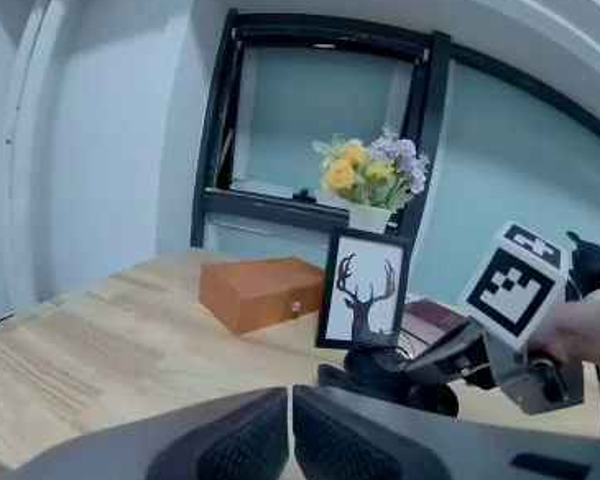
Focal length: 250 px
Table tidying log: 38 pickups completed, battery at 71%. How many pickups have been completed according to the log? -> 38 pickups
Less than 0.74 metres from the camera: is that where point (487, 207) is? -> No
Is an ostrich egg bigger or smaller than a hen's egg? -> An ostrich egg is much bigger than a hen's egg.
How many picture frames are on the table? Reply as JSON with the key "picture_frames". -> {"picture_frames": 1}
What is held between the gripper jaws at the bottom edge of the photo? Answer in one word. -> Nothing
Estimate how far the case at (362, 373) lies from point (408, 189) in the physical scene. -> Around 0.362 metres
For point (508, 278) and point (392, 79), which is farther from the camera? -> Point (392, 79)
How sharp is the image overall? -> The image is a little soft, but the main objects are still easy to recognise.
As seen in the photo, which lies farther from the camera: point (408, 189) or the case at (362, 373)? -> Point (408, 189)
